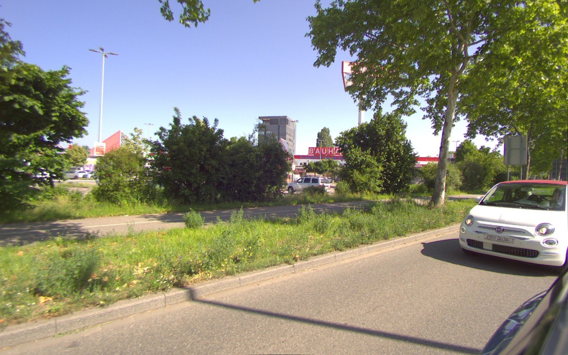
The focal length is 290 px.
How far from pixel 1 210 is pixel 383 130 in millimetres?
21853

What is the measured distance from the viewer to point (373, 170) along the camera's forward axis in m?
21.9

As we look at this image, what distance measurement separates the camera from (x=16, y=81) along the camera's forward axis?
7.16 meters

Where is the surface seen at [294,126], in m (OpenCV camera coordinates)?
(2.81, -9.01, 58.03)

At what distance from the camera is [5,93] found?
26.4ft

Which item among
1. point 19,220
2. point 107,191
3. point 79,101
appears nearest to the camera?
point 19,220

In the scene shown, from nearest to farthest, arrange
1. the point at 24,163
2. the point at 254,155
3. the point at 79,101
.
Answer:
the point at 24,163, the point at 79,101, the point at 254,155

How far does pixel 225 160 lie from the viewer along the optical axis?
13.7 meters

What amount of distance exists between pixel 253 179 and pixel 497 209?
34.7ft

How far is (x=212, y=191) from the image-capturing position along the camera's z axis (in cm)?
1328

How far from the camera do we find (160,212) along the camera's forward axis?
36.0ft

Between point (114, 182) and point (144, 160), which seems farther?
point (144, 160)

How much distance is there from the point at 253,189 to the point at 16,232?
890 centimetres

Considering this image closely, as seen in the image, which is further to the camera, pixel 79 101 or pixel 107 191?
pixel 107 191

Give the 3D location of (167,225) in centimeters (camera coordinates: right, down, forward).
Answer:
(-321, 141, 840)

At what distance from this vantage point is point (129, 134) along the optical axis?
29.1 meters

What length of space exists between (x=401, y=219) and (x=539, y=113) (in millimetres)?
20204

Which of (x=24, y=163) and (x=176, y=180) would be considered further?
(x=176, y=180)

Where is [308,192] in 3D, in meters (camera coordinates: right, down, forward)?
(1.77, 1.12, 18.44)

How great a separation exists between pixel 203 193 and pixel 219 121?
3664mm

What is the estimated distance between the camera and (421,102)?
1714cm

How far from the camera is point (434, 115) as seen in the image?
16.0 m

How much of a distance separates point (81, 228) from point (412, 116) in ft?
56.3
